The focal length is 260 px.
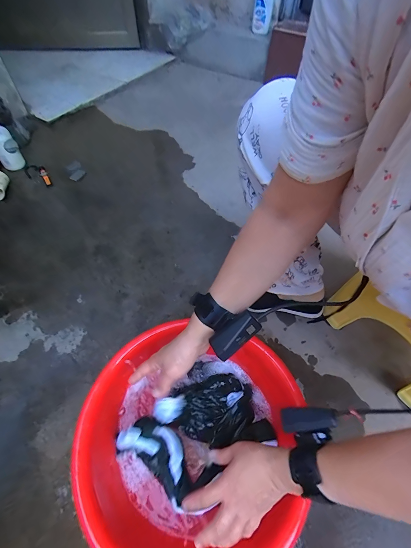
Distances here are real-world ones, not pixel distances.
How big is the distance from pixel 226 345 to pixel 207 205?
0.616 metres

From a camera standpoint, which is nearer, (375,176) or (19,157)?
(375,176)

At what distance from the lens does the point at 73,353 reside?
0.586 meters

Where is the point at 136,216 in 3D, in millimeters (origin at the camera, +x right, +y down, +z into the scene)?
(-220, -185, 833)

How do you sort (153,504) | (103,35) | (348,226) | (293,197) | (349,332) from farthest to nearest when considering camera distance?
(103,35)
(349,332)
(153,504)
(293,197)
(348,226)

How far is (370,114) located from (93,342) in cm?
62.6

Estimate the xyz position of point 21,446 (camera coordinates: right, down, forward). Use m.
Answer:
(-0.351, 0.330, 0.497)

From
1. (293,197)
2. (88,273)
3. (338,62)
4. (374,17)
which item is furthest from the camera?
(88,273)

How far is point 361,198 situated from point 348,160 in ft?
0.124

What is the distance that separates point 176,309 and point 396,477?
19.69 inches

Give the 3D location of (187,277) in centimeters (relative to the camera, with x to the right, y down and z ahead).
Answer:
(-5.0, 0.9, 70.9)

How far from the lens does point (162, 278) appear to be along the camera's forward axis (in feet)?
2.331

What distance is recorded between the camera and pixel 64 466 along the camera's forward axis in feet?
1.586

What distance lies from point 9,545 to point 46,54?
6.184 ft

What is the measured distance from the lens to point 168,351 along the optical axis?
37.9 cm

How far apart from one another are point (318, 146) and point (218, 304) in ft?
0.731

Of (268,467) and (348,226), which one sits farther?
(268,467)

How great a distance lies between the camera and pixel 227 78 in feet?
4.354

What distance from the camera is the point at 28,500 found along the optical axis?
17.86 inches

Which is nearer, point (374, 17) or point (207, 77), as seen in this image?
point (374, 17)

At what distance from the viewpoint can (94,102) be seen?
1.160 metres

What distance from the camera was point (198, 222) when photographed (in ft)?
2.723

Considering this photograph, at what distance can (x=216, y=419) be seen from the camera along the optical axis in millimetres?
494
